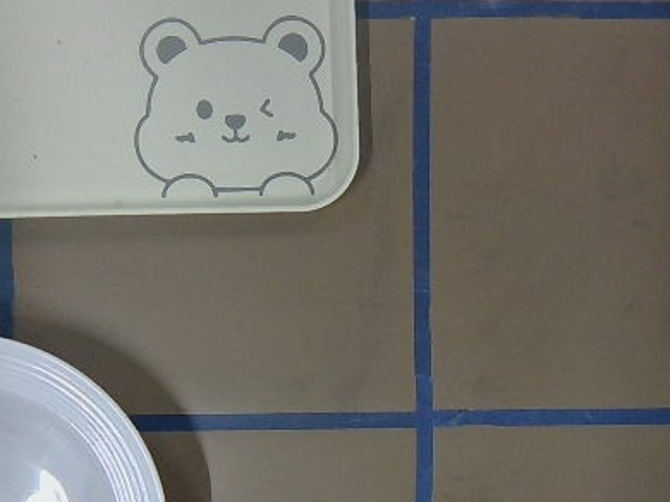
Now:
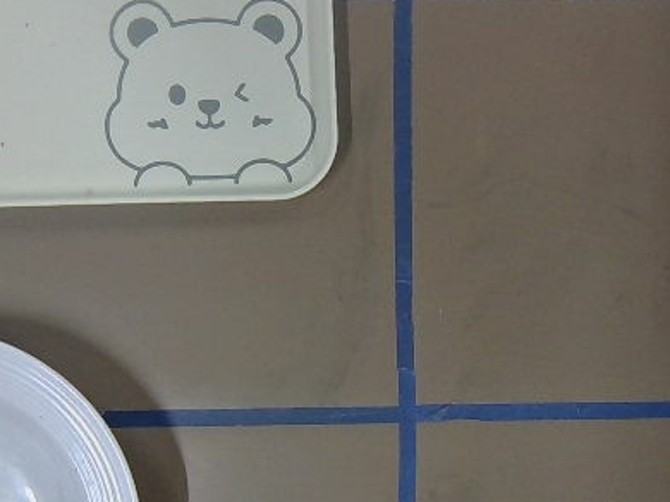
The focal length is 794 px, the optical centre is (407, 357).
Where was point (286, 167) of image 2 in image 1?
[309, 180]
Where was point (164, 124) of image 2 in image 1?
[191, 138]
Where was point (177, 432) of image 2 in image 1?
[202, 436]
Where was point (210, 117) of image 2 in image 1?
[236, 132]
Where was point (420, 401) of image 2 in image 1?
[436, 406]
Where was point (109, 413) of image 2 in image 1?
[137, 417]
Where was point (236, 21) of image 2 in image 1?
[262, 39]
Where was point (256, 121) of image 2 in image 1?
[281, 135]
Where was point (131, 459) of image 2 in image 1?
[158, 462]
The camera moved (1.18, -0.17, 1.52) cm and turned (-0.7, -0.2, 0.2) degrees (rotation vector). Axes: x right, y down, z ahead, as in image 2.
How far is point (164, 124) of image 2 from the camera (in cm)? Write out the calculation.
Match in image 1: (191, 138)
Lens distortion: small
Without the rotation = (191, 138) rotated by (0.7, 0.2, -0.2) degrees = (192, 128)
Shift in x = 192 - 164 = 28 px
Pixels from centre = 192 - 407 = -215 px
Depth = (focal length · move right - pixels from centre · move ahead) / shift = (794 · 1.18 - (-215) · 1.52) / 28 = (936.92 - (-326.8)) / 28 = 1263.72 / 28 = 45.1 cm
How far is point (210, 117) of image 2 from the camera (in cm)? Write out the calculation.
Match in image 1: (236, 132)
Lens distortion: small
Without the rotation = (236, 132) rotated by (0.7, 0.2, -0.2) degrees = (237, 122)
Shift in x = 237 - 210 = 27 px
Pixels from centre = 237 - 407 = -170 px
Depth = (focal length · move right - pixels from centre · move ahead) / shift = (794 · 1.18 - (-170) · 1.52) / 27 = (936.92 - (-258.4)) / 27 = 1195.32 / 27 = 44.3 cm
